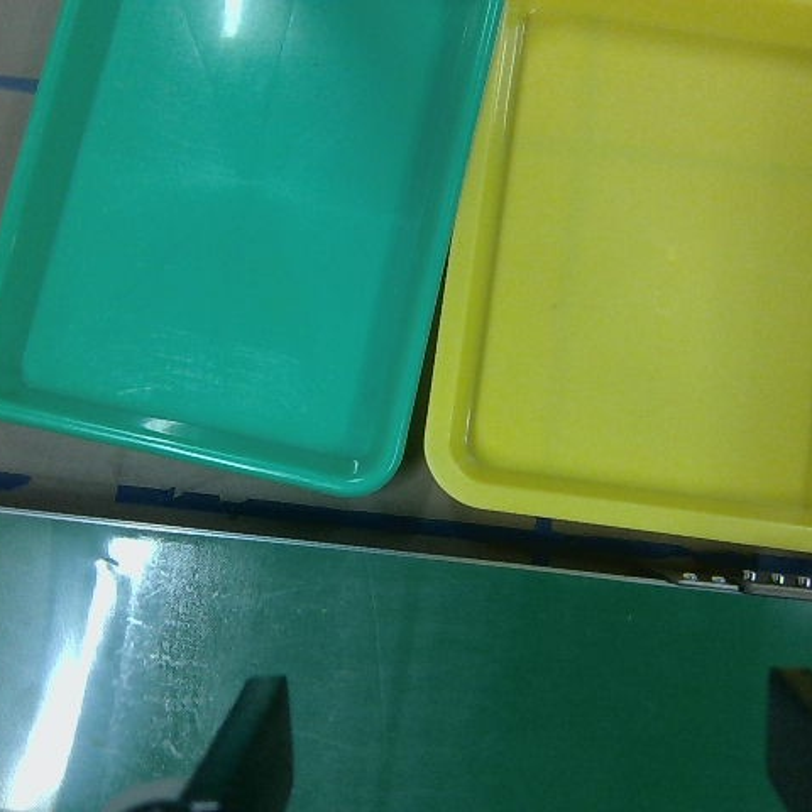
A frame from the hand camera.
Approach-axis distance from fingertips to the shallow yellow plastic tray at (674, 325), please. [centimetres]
31.8 cm
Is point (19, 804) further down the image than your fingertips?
yes
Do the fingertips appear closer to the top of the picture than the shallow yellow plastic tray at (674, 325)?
no
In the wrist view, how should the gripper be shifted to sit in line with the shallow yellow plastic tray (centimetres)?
right: 11.1 cm / up: 7.1 cm
